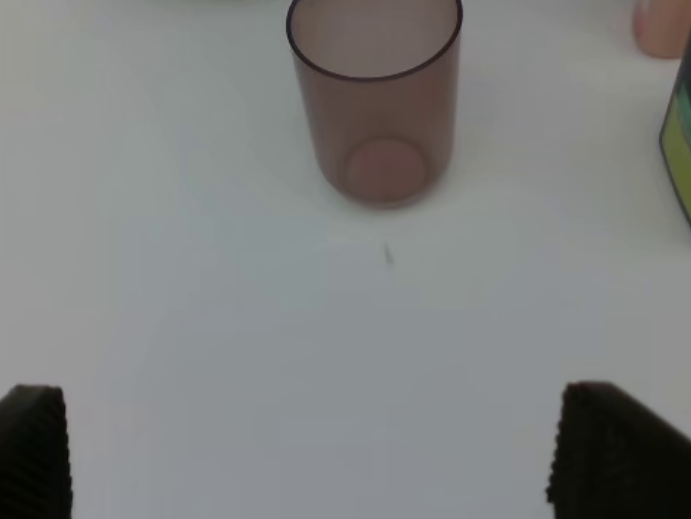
If I jog the gripper right, will it be heading away from the translucent pinkish cup? True or false?
False
If the gripper moves 50 cm straight forward, do its fingertips overshoot the position level with the translucent pinkish cup? True or false?
True
